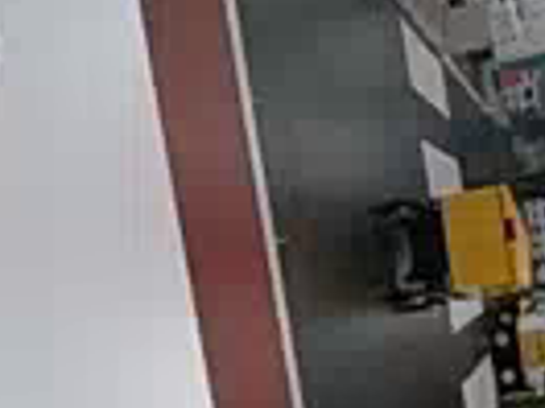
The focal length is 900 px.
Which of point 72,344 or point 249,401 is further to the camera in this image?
point 249,401

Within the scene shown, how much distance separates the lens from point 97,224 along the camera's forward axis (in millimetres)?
508

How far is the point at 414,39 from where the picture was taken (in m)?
7.522

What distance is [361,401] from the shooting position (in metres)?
4.052

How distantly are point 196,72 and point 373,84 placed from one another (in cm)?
292.5

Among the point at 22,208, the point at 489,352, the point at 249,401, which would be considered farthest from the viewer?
the point at 489,352

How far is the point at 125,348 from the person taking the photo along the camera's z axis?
50.8 cm

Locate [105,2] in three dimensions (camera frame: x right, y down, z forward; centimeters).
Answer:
(-10.0, -12.2, 56.7)

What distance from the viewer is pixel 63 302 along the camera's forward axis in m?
0.461

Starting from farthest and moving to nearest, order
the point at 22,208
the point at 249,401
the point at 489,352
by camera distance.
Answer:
the point at 489,352 → the point at 249,401 → the point at 22,208

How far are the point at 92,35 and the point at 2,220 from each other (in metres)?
0.158

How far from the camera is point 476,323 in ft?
26.830

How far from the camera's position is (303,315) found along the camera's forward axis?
349.9 cm

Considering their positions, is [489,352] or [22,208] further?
[489,352]

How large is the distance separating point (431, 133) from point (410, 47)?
77.5cm

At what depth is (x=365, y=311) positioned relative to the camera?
173.83 inches

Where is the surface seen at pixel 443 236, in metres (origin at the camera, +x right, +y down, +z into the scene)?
(0.956, 0.187, 4.926)

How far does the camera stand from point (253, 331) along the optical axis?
9.678 ft

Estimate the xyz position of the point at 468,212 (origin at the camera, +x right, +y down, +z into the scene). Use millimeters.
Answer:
(1064, 48, 4794)

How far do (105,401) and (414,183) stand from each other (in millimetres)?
5976

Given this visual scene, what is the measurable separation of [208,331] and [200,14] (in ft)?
3.529

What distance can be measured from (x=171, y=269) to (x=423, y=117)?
6.875 meters

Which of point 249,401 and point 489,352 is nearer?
point 249,401
